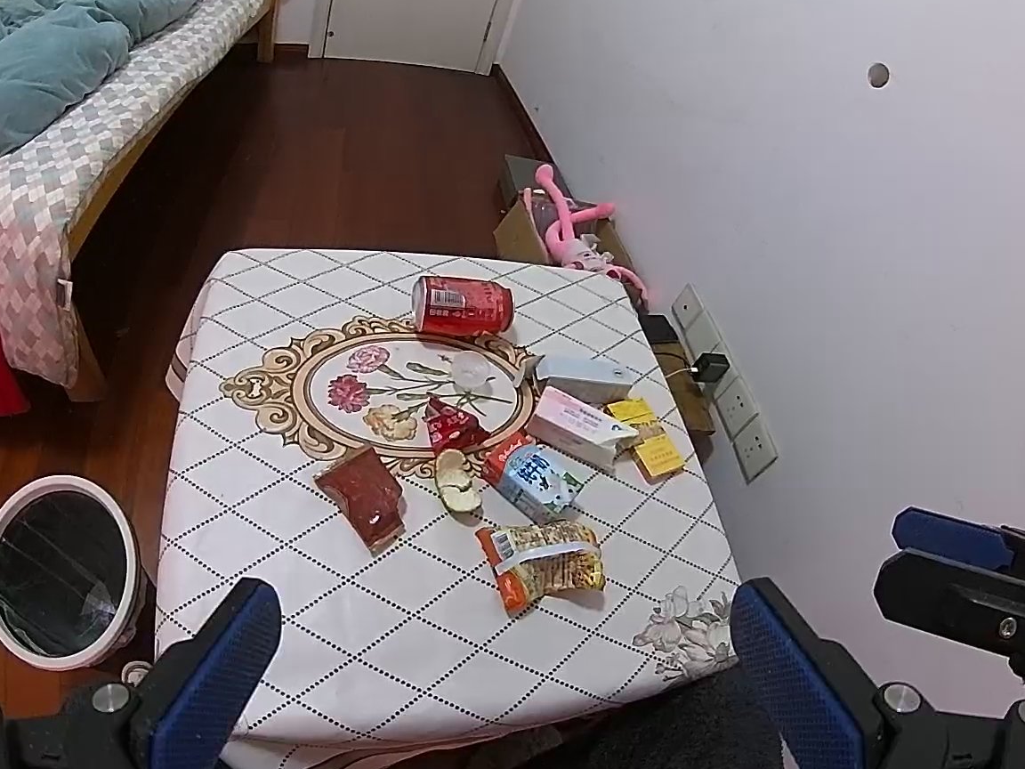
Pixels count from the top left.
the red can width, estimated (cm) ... 6.9
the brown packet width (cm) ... 5.7
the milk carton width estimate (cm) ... 6.0
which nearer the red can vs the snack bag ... snack bag
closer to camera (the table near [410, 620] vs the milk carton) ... table
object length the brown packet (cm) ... 8.9
